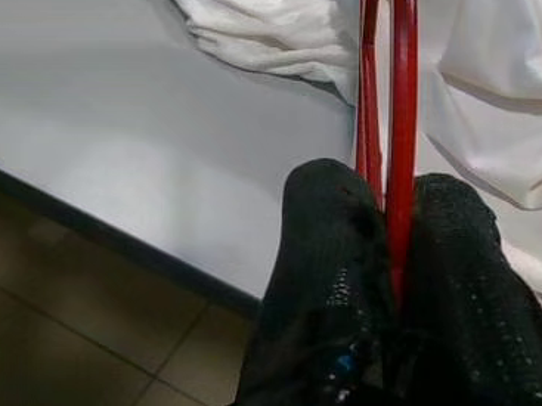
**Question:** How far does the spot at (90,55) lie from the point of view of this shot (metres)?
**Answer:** approx. 0.326 m

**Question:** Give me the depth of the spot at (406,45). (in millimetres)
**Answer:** approx. 78 mm

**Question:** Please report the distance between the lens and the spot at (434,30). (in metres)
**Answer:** approx. 0.240 m

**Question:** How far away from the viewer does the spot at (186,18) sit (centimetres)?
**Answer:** approx. 36.2 cm

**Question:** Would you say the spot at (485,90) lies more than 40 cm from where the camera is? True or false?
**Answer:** false

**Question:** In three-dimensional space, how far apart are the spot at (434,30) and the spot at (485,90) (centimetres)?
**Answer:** approx. 3.4 cm

